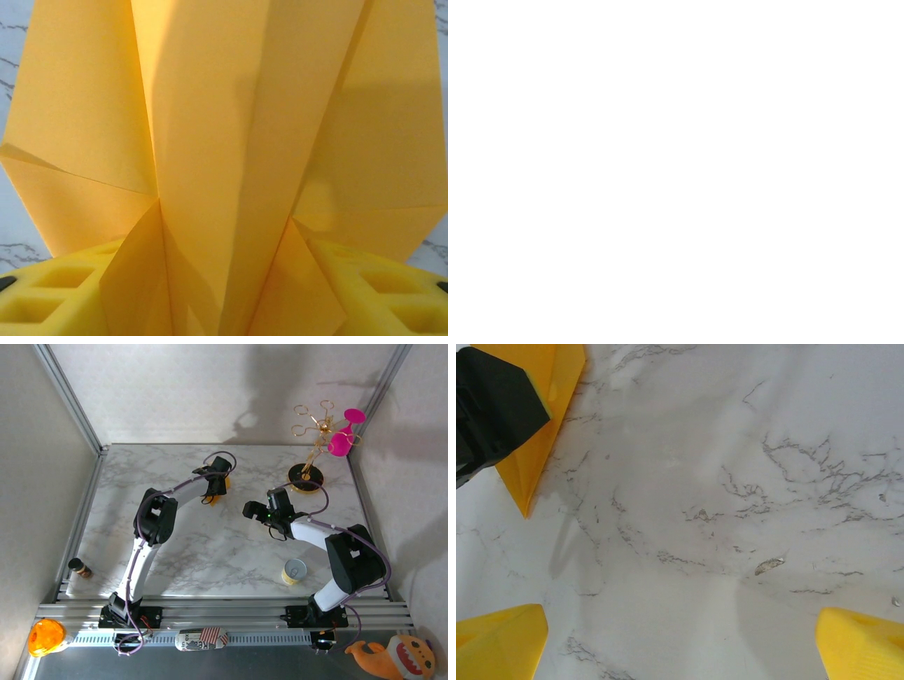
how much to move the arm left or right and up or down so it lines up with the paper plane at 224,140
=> Left: 0.0 inches and up: 1.7 inches.
